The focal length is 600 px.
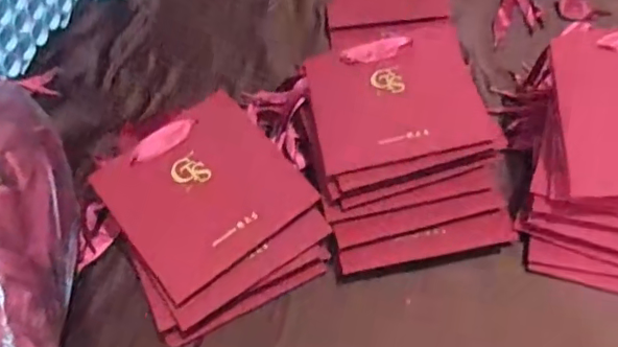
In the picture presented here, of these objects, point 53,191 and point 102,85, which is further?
point 102,85

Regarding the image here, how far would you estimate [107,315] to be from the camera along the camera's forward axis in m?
0.496

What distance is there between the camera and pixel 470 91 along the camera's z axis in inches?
20.62

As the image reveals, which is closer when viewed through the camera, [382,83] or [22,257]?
[22,257]

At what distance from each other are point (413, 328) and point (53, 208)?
29.9 cm

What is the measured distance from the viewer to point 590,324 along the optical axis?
45.8 cm

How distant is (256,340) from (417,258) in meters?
0.146

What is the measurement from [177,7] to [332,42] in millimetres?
214

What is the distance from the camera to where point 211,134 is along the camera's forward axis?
20.46 inches

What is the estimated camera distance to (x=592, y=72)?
47.5 cm

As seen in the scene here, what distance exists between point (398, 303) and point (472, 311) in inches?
2.28

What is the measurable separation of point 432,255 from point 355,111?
5.48 inches

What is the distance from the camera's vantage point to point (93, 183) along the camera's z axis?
1.611 ft

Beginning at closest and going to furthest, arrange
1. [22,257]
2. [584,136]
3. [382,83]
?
1. [22,257]
2. [584,136]
3. [382,83]

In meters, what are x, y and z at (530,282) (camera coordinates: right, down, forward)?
(0.179, 0.088, 0.484)

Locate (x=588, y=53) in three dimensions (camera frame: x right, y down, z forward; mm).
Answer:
(223, -96, 481)

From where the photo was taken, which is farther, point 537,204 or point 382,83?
point 382,83

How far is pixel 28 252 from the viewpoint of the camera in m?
0.423

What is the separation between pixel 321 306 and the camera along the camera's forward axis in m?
0.486

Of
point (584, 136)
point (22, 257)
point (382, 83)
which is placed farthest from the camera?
point (382, 83)

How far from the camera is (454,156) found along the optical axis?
0.497 m

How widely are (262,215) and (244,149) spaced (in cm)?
6.3

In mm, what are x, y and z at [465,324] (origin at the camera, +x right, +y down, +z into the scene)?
(122, 118, 469)
